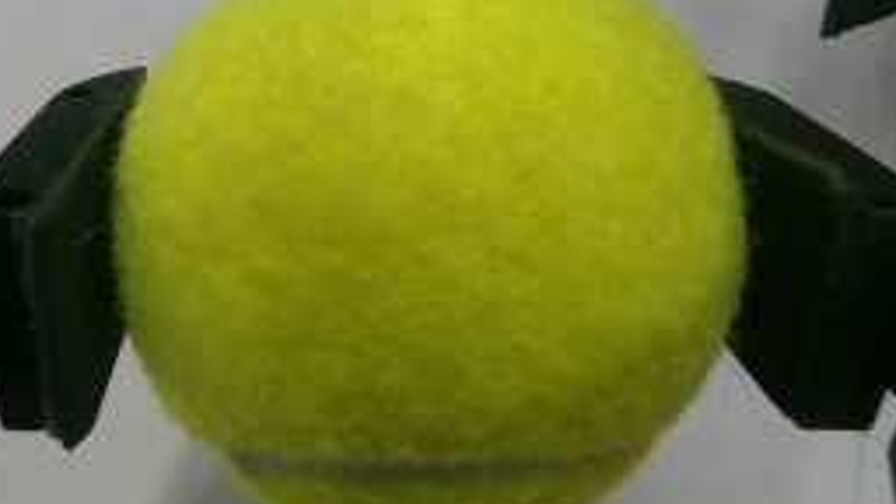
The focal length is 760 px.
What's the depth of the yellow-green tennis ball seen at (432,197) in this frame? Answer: 6.8 cm
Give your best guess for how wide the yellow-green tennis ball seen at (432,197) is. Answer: 6.5 cm
